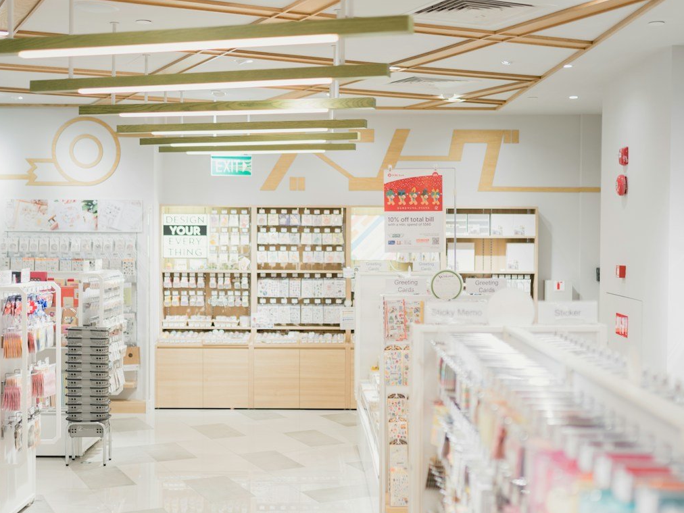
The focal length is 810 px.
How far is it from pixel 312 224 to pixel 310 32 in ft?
22.5

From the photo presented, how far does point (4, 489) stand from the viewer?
5.85 metres

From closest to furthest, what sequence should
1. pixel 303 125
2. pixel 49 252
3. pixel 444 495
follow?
pixel 444 495, pixel 303 125, pixel 49 252

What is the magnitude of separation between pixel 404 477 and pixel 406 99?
541 cm

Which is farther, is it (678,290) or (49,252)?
(49,252)

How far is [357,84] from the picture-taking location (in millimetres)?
8502

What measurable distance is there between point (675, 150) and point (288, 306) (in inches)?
209

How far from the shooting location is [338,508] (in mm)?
6185

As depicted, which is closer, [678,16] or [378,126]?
[678,16]

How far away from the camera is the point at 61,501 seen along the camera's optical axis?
20.9ft

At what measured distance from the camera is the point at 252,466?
7.39 meters

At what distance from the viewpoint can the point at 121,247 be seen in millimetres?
9905

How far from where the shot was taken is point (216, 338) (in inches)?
399

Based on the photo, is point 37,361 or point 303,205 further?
point 303,205

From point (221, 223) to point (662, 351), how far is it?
5.74 m

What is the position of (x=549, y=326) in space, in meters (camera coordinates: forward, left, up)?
(3.60, -0.92, -0.31)

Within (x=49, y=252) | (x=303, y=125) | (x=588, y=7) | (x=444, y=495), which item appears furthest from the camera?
(x=49, y=252)

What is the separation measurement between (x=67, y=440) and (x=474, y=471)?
5793 mm

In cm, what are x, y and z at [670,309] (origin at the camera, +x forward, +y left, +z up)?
(640, -261, -42)

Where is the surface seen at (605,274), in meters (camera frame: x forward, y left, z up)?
(7.91, -2.58, -0.18)

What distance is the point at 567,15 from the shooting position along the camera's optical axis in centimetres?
570

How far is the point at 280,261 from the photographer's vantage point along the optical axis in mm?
10300

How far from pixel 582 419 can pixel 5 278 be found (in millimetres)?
5767
